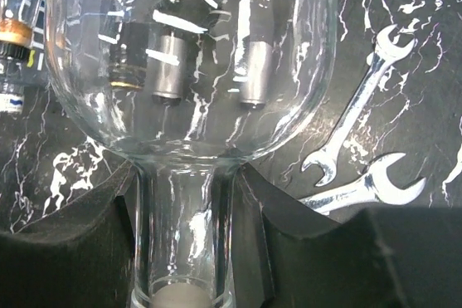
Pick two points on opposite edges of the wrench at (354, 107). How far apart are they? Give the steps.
Real size ≈ 14.8 cm
Edges: (319, 166), (398, 36)
Size in the image = sqrt((398 - 319)^2 + (166 - 36)^2) = 152 px
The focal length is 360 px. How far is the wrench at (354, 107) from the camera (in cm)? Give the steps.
Distance from the camera = focal length * real size / size in the image = 360 * 14.8 / 152 = 35.1 cm
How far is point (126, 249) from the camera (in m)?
0.095
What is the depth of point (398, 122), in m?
0.341
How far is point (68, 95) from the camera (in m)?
0.100
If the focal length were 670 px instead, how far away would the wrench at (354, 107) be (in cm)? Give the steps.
Distance from the camera = focal length * real size / size in the image = 670 * 14.8 / 152 = 65.2 cm
